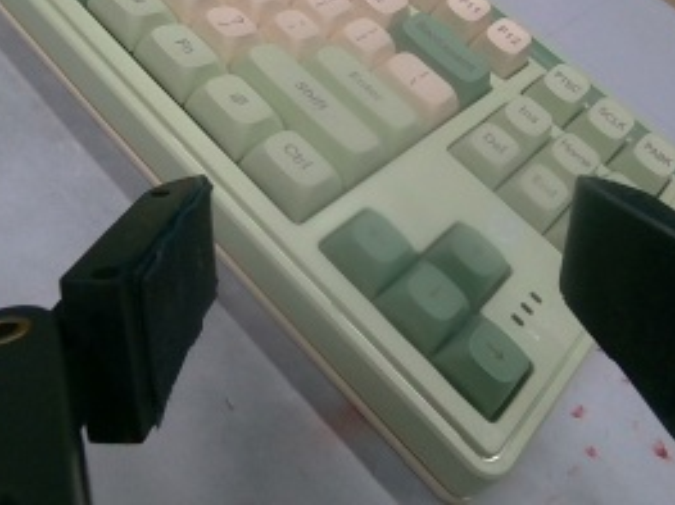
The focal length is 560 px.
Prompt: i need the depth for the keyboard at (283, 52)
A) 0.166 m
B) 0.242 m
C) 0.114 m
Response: A

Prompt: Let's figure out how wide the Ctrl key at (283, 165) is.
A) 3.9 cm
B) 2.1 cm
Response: B

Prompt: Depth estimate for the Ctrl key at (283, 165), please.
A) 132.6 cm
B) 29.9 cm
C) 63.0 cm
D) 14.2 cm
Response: D

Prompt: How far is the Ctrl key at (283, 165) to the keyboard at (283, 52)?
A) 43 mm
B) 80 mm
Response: A

